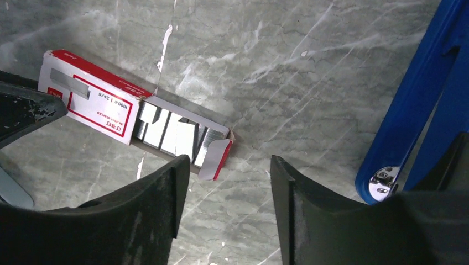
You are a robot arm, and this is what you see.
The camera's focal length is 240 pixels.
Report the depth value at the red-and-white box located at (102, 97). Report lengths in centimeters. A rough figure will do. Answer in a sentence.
It's 16 centimetres away.

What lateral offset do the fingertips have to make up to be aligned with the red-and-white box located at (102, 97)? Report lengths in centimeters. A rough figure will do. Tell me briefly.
Estimate: 8 centimetres to the left.

